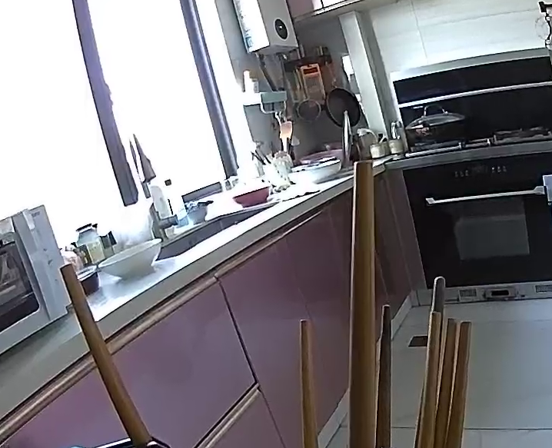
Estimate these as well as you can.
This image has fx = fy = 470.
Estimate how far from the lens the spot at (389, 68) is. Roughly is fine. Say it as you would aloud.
Two hundred seventy-seven centimetres.
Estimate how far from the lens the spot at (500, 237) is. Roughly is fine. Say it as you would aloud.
Two hundred thirteen centimetres.
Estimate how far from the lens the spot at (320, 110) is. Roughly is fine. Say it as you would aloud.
Two hundred eighty-two centimetres.
